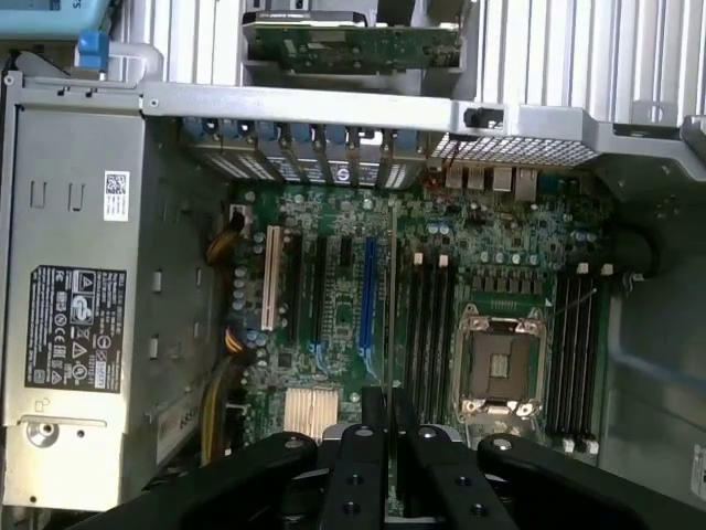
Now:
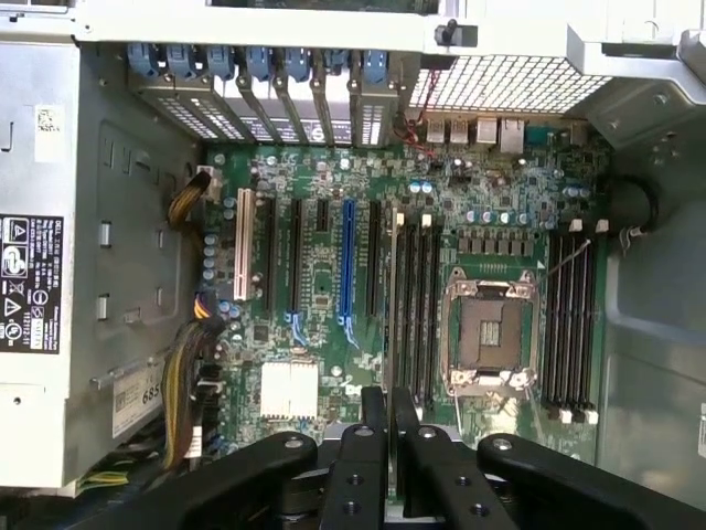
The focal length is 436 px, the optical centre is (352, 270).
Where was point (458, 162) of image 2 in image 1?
[474, 206]
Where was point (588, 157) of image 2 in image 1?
[595, 203]
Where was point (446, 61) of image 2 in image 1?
[472, 138]
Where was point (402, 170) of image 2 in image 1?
[420, 211]
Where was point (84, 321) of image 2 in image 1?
[140, 362]
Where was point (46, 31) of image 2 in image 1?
[117, 106]
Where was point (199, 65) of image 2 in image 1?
[245, 127]
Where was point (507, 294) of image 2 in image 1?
[517, 329]
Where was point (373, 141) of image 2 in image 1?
[395, 186]
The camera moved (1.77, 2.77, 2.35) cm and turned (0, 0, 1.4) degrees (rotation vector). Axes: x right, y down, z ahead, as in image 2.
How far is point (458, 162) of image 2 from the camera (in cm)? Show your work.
In image 1: (474, 206)
Lens distortion: small
Without the rotation = (474, 206) rotated by (0, 0, -1.4) degrees = (472, 203)
Parallax in y = 203 - 162 = 41 px
Pixels from centre = 203 - 270 = -67 px
Depth = (focal length * move down - pixels from centre * move ahead) / parallax = (436 * 2.77 - (-67) * 2.35) / 41 = (1207.72 - (-157.45)) / 41 = 1365.17 / 41 = 33.3 cm
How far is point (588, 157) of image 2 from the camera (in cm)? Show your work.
In image 1: (595, 203)
Lens distortion: small
Without the rotation = (595, 203) rotated by (0, 0, -1.4) degrees = (593, 197)
Parallax in y = 197 - 157 = 40 px
Pixels from centre = 197 - 270 = -73 px
Depth = (focal length * move down - pixels from centre * move ahead) / parallax = (436 * 2.77 - (-73) * 2.35) / 40 = (1207.72 - (-171.55)) / 40 = 1379.27 / 40 = 34.5 cm
